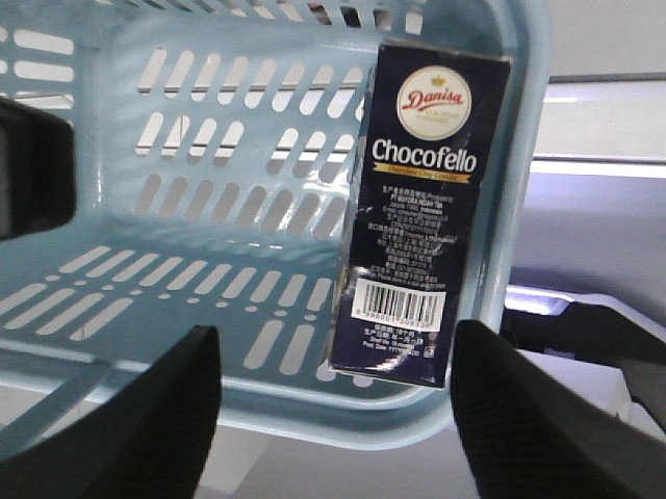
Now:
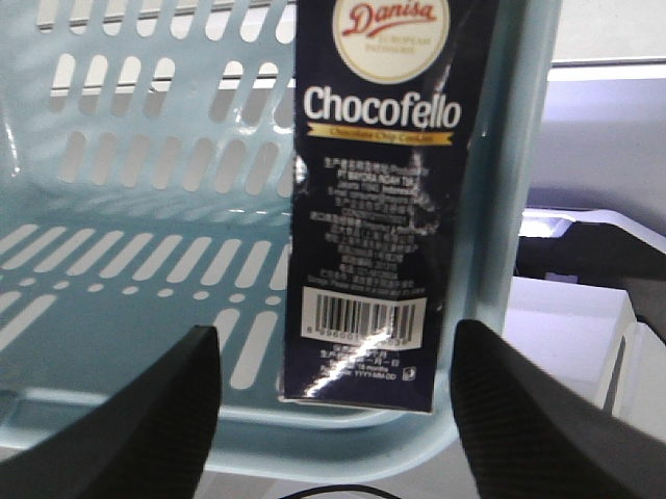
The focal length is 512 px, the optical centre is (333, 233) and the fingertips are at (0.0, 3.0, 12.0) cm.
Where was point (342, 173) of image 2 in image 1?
[394, 197]
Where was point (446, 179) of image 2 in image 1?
[465, 205]
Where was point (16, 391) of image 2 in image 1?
[109, 361]
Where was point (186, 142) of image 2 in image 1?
[244, 189]
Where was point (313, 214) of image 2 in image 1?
[370, 225]
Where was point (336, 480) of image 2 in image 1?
[364, 444]
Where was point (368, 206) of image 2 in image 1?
[410, 220]
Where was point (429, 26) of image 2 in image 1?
[458, 107]
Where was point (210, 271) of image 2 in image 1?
[257, 292]
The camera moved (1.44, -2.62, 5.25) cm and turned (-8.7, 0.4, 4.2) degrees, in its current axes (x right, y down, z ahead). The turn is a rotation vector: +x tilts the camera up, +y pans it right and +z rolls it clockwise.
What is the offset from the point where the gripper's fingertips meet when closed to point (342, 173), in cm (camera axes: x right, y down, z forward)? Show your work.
Same point in image 1: (394, 197)
Lens distortion: small
Without the rotation = (394, 197) rotated by (8.7, -0.4, -4.2) degrees = (386, 113)
Parallax in y = 113 − 173 = -60 px
Pixels from centre = 113 − 233 = -120 px
Depth = (focal length × move down − pixels from centre × move ahead) / parallax = (512 × (-2.62) − (-120) × 5.25) / (-60) = (-1341.44 − (-630)) / (-60) = -711.44 / (-60) = 11.9 cm
Right of the camera = (x − centre x) × depth / focal length = (342 − 333) × 11.9 / 512 = 0.2 cm
Down from the camera = (y − centre y) × depth / focal length = (173 − 233) × 11.9 / 512 = -1.4 cm
Offset = (right, down, depth) − fingertips = (0.2, -1.4, 11.9) − (0.0, 3.0, 12.0) = (0.2, -4.4, -0.1) cm
Between the fingers? no
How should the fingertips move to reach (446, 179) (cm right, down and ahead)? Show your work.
Same point in image 1: (465, 205)
Lens distortion: small
Without the rotation = (465, 205) rotated by (8.7, -0.4, -4.2) degrees = (459, 116)
Parallax in y = 116 − 179 = -63 px
Pixels from centre = 116 − 233 = -117 px
Depth = (focal length × move down − pixels from centre × move ahead) / parallax = (512 × (-2.62) − (-117) × 5.25) / (-63) = (-1341.44 − (-614.25)) / (-63) = -727.19 / (-63) = 11.5 cm
Right of the camera = (x − centre x) × depth / focal length = (446 − 333) × 11.5 / 512 = 2.5 cm
Down from the camera = (y − centre y) × depth / focal length = (179 − 233) × 11.5 / 512 = -1.2 cm
Offset = (right, down, depth) − fingertips = (2.5, -1.2, 11.5) − (0.0, 3.0, 12.0) = (2.5, -4.2, -0.5) cm
Between the fingers? no
